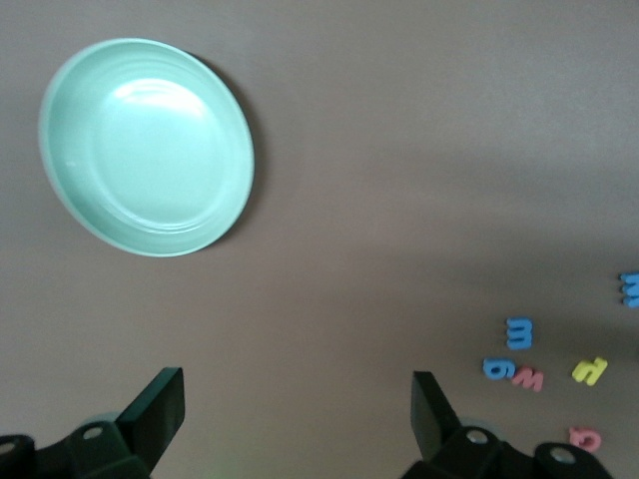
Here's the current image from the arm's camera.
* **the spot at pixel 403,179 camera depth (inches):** 15.0
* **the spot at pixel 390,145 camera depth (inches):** 14.6
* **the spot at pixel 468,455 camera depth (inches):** 3.8
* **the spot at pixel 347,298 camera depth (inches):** 16.8
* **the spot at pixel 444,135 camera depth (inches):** 14.4
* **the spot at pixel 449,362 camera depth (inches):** 17.6
